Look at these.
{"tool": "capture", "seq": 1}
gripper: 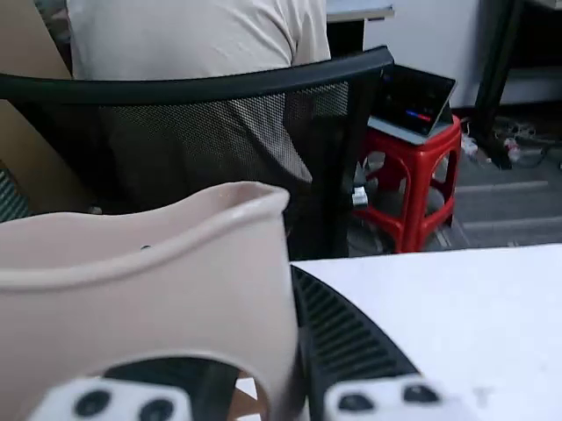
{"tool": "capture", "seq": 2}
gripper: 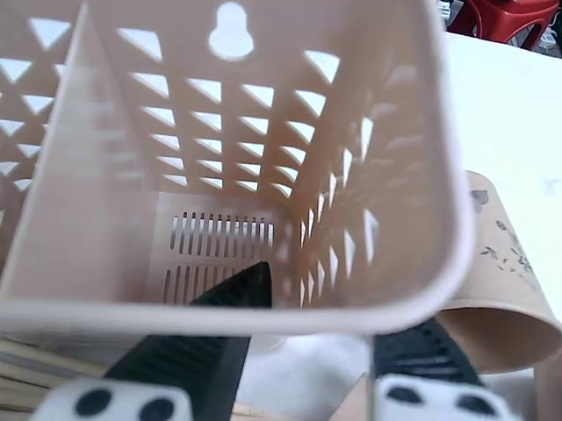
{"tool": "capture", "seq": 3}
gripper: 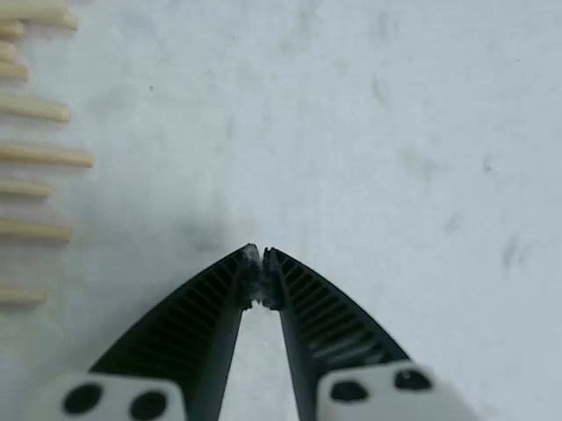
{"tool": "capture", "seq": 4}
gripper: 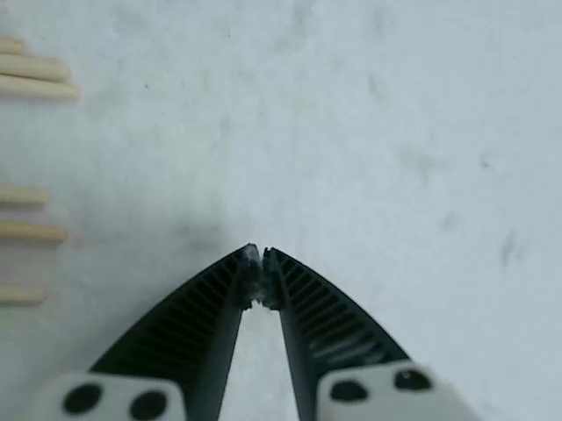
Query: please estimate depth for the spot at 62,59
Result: around 12 cm
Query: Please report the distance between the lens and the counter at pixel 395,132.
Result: around 16 cm
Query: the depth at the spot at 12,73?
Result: around 12 cm
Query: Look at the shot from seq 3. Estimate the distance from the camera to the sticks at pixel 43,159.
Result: around 13 cm
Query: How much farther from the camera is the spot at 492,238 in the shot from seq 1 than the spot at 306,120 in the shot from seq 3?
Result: 118 cm
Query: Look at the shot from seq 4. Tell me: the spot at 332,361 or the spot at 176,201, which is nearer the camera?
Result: the spot at 332,361
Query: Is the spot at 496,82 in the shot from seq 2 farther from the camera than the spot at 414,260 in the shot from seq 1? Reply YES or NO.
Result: NO
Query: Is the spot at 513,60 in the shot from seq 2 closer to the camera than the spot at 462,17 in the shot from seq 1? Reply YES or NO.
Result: YES
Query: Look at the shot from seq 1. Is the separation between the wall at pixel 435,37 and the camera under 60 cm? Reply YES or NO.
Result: NO
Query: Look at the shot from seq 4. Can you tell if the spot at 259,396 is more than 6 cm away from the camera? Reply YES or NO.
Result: YES
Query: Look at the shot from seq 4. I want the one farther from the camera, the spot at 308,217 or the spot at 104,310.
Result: the spot at 308,217
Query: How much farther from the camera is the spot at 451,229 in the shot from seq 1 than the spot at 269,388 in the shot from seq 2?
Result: 119 cm
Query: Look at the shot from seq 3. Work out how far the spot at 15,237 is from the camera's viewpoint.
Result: around 12 cm
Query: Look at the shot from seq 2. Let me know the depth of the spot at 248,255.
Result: around 22 cm
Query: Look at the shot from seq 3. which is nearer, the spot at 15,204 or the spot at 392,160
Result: the spot at 15,204
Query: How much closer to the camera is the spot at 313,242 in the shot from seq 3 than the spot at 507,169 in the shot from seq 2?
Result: 13 cm
